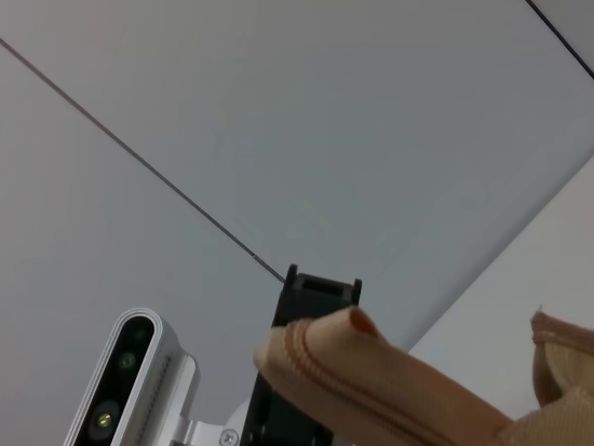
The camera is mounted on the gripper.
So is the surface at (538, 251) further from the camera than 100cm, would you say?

No

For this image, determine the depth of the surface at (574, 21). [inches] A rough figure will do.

~26in

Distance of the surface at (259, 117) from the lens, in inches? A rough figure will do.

~27in

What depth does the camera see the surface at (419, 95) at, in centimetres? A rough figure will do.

~70cm

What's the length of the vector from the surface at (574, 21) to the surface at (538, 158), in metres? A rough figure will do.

~0.15m

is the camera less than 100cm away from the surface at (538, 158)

Yes

